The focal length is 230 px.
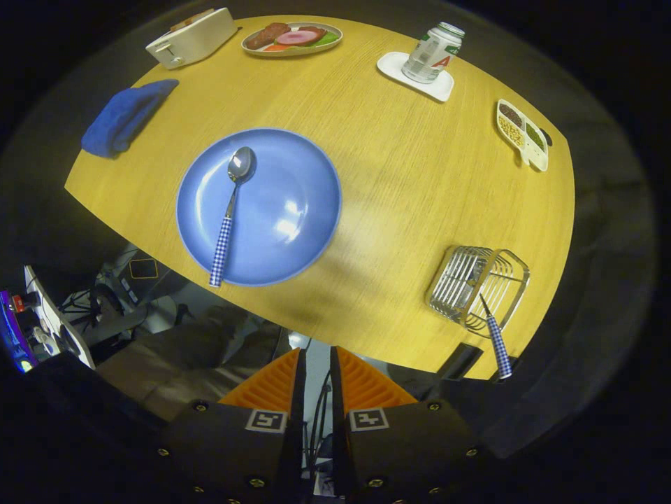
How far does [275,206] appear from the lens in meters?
0.260

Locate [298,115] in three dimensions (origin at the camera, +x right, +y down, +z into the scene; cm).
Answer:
(-4.6, -21.6, 25.9)

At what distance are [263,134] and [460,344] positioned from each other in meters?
0.445

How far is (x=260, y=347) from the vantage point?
45.4 centimetres

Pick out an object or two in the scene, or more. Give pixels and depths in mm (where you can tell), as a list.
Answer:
- round wooden table (414, 175): 274 mm
- spoon (231, 210): 241 mm
- divided snack dish (522, 133)
- folded blue cloth (124, 117)
- white toaster (191, 36)
- fork (496, 339)

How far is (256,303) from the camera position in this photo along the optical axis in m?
0.271

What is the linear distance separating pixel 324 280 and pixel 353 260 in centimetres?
4.4

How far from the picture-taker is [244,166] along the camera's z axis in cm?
24.1

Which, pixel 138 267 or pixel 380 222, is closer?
pixel 380 222

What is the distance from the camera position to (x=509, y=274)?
303 mm

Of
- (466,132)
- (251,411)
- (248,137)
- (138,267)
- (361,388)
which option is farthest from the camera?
(138,267)

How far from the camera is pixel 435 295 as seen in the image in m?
0.267

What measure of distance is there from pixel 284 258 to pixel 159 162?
266 mm

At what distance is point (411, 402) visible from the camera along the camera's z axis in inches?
2.99

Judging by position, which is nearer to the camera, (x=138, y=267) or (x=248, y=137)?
(x=248, y=137)

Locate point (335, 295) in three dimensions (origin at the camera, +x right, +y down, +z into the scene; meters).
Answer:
(0.000, 0.062, 0.277)

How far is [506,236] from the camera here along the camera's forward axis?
0.968 ft

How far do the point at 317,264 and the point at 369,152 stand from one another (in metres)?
0.178
